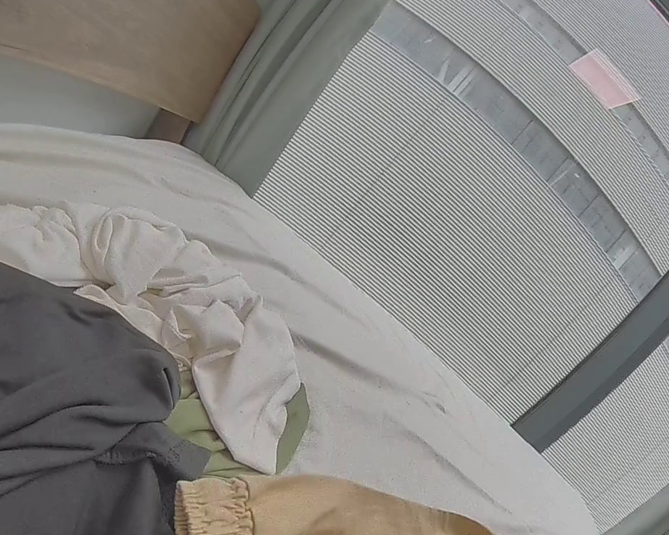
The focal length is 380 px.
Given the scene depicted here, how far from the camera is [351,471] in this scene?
1.079 ft

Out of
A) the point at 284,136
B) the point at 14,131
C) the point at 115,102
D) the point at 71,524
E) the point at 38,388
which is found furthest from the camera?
the point at 284,136

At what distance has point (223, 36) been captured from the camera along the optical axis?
942mm

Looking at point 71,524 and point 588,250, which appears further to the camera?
point 588,250

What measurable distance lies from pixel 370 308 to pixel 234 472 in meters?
0.758

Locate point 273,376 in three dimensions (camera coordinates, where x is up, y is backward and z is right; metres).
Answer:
(-0.094, -0.317, -0.053)

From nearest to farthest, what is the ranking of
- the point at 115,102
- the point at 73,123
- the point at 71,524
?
the point at 71,524 < the point at 73,123 < the point at 115,102

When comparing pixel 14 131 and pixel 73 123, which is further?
pixel 73 123

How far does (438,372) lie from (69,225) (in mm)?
920

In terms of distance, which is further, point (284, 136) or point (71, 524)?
point (284, 136)

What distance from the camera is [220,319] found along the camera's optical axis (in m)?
0.288

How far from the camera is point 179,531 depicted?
0.401ft

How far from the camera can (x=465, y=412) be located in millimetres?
818

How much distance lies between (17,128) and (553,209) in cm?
138.4

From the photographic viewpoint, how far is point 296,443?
308mm

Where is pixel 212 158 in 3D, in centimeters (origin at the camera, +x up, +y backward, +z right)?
(34.1, -112.0, -35.5)

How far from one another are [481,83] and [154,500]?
1.351m

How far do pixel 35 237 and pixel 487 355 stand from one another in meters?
1.352

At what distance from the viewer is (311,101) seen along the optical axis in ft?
3.562

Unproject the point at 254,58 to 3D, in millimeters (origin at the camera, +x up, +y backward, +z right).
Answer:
(611, -1048, -211)

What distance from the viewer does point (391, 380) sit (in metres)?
0.598

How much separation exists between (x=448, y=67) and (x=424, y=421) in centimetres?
108.2

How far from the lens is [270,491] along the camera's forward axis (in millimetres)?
160
